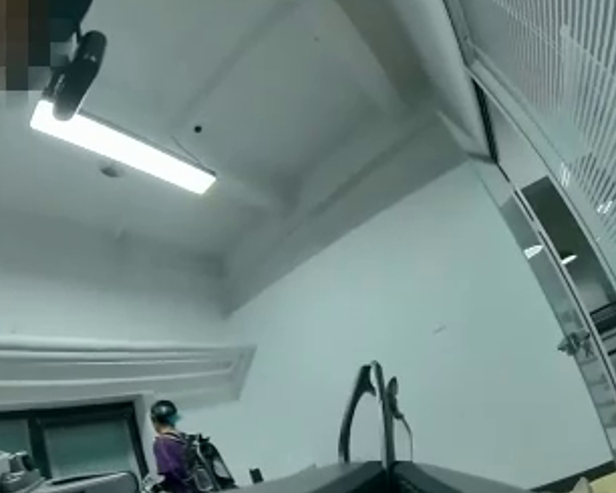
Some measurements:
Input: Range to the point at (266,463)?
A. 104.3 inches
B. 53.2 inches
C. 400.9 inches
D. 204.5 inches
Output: A
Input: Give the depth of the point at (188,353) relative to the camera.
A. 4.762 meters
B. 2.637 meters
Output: B
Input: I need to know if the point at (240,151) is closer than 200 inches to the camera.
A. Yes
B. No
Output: A
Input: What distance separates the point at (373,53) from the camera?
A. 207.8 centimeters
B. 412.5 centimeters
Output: A
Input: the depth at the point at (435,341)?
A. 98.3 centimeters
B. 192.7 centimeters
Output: B
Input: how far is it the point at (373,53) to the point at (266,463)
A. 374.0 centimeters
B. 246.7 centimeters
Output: A
